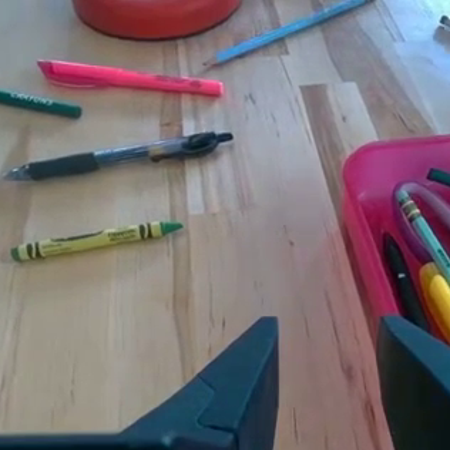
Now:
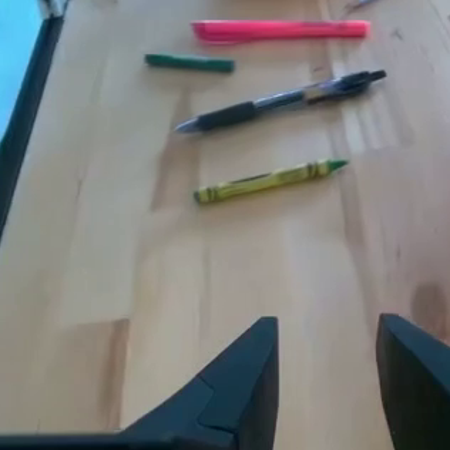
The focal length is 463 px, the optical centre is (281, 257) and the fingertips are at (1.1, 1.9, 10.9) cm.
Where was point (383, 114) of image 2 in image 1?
[226, 177]
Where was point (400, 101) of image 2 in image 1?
[244, 166]
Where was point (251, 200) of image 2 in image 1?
[76, 260]
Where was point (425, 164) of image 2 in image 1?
[260, 232]
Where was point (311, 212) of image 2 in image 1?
[139, 277]
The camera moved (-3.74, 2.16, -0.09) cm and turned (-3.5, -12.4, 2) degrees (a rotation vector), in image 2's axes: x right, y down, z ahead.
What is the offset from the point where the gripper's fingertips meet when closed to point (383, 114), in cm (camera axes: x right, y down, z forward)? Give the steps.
In image 1: (226, 177)
Lens distortion: small
With the camera's turn undone = (226, 177) rotated by (3.5, 12.4, -2) degrees = (323, 148)
Parallax in x = 323 - 383 = -60 px
Pixels from centre = 323 - 281 = 42 px
Depth = (focal length * move right - pixels from centre * move ahead) / parallax = (463 * (-3.74) - 42 * (-0.09)) / (-60) = (-1731.62 - (-3.78)) / (-60) = -1727.84 / (-60) = 28.8 cm
Right of the camera = (x - centre x) * depth / focal length = (383 - 281) * 28.8 / 463 = 6.3 cm
Down from the camera = (y - centre y) * depth / focal length = (114 - 257) * 28.8 / 463 = -8.9 cm
Offset = (right, down, depth) - fingertips = (6.3, -8.9, 28.8) - (1.1, 1.9, 10.9) = (5.2, -10.8, 17.9) cm
Between the fingers? no
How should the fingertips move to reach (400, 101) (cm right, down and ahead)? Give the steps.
In image 1: (244, 166)
Lens distortion: small
With the camera's turn undone = (244, 166) rotated by (3.5, 12.4, -2) degrees = (341, 135)
Parallax in x = 341 - 400 = -59 px
Pixels from centre = 341 - 281 = 60 px
Depth = (focal length * move right - pixels from centre * move ahead) / parallax = (463 * (-3.74) - 60 * (-0.09)) / (-59) = (-1731.62 - (-5.4)) / (-59) = -1726.22 / (-59) = 29.3 cm
Right of the camera = (x - centre x) * depth / focal length = (400 - 281) * 29.3 / 463 = 7.5 cm
Down from the camera = (y - centre y) * depth / focal length = (101 - 257) * 29.3 / 463 = -9.9 cm
Offset = (right, down, depth) - fingertips = (7.5, -9.9, 29.3) - (1.1, 1.9, 10.9) = (6.4, -11.8, 18.4) cm
Between the fingers? no
